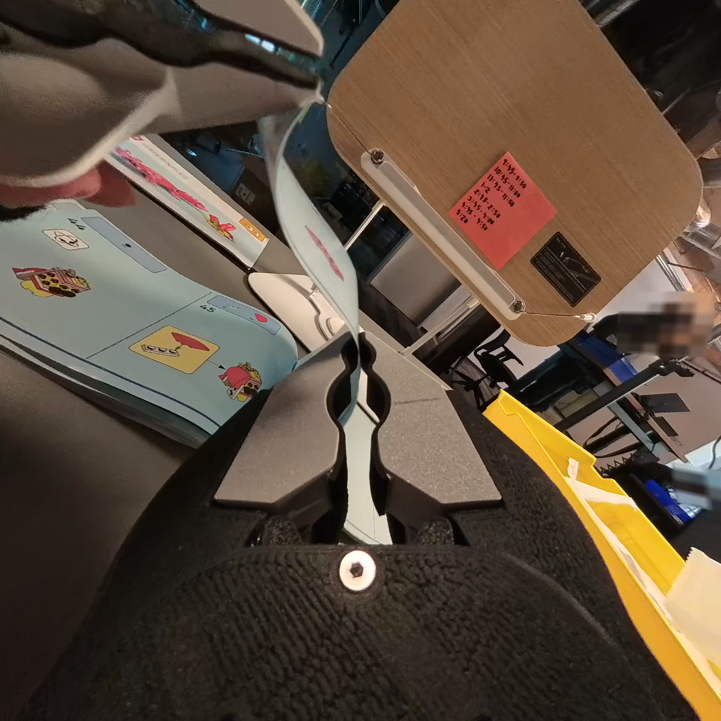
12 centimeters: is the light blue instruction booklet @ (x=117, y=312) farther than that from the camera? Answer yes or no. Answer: Yes.
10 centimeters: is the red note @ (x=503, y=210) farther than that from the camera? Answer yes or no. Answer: Yes.
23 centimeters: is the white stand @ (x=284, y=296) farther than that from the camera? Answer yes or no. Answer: Yes.
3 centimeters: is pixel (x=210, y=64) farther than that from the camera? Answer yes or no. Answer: Yes.
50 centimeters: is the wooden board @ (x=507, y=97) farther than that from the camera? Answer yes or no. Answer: No.
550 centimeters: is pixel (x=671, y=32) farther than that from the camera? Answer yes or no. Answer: No.
